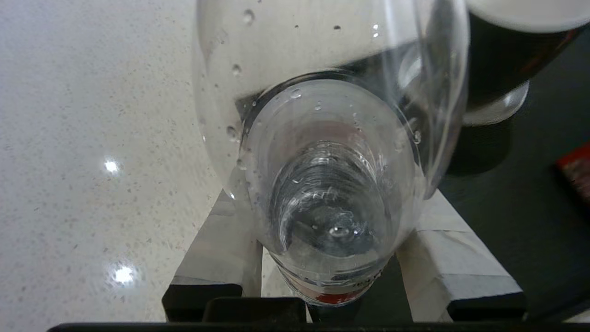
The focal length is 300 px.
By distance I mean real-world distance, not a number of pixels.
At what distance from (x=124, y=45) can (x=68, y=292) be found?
0.961 ft

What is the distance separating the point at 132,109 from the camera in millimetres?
318

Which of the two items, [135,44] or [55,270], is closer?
[55,270]

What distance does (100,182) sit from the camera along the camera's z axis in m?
0.28

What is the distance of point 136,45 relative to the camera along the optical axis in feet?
1.21

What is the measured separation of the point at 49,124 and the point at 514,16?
0.43 m

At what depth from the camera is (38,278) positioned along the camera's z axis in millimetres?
240

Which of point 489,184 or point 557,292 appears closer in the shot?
point 557,292

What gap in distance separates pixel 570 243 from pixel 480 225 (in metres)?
0.06

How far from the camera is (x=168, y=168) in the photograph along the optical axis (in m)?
0.28

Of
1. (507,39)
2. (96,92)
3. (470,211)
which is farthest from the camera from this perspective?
(96,92)

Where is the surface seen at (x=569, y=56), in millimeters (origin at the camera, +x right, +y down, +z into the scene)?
(268, -112, 289)

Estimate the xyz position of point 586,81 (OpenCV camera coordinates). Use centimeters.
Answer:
(27.1, -8.3, 27.4)

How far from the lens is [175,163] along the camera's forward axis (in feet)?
0.92

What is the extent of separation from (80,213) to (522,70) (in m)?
0.38

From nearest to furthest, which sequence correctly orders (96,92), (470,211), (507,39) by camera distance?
(507,39) → (470,211) → (96,92)

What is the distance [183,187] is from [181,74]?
0.14 m

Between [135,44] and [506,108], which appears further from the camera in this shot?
[135,44]

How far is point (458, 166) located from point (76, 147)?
36.7cm

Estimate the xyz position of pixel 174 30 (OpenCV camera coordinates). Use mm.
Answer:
(-156, -178, 374)

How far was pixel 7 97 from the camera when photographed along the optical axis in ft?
1.14

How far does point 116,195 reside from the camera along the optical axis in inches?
10.64

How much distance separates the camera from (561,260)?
210 millimetres
